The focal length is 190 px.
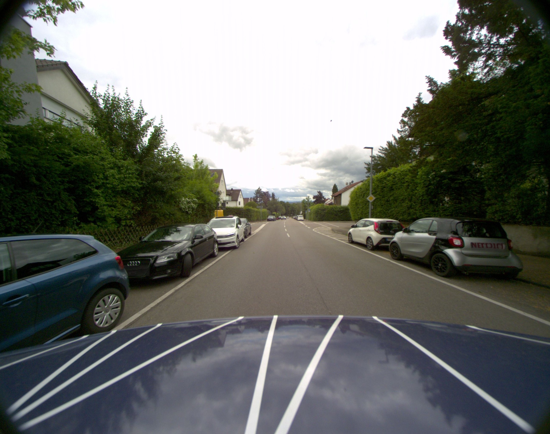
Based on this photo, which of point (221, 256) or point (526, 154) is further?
point (221, 256)

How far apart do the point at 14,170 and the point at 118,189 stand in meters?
2.64

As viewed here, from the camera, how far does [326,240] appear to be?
1306cm

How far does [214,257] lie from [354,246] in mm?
7383

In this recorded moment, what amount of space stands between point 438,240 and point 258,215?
42252mm

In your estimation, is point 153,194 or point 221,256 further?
point 153,194

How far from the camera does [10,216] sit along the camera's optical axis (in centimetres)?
452

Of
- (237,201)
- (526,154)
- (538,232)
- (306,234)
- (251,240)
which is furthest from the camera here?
(237,201)

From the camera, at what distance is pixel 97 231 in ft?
22.7

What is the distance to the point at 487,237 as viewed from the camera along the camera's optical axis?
452 centimetres

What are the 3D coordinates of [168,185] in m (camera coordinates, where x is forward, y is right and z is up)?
(9.86, -5.48, 1.73)

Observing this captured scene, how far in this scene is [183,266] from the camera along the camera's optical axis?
16.1ft

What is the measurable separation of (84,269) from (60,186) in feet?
15.3

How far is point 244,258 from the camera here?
787cm

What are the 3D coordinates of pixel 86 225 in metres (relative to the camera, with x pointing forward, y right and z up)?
(7.82, -7.70, -0.25)

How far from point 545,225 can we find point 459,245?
189 inches

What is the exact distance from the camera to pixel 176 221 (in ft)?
37.2

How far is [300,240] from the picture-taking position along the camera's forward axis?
12.9 meters

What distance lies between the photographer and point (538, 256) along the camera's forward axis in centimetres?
649

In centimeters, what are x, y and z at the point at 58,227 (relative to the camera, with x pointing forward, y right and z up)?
(561, -632, -25)

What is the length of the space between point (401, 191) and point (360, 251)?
21.6 ft

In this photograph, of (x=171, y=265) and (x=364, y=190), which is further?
(x=364, y=190)

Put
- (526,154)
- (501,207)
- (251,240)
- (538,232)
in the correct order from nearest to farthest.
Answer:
(526,154) → (538,232) → (501,207) → (251,240)
